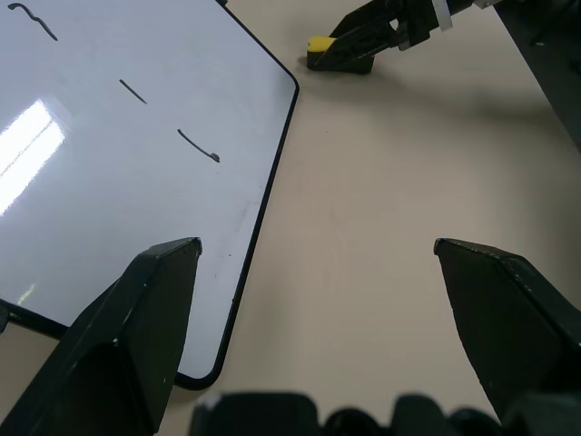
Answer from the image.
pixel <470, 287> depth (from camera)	8.4 centimeters.
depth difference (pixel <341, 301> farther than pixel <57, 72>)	4.8 centimeters.
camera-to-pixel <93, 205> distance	15.8 centimeters.
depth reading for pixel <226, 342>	19.3 centimeters.
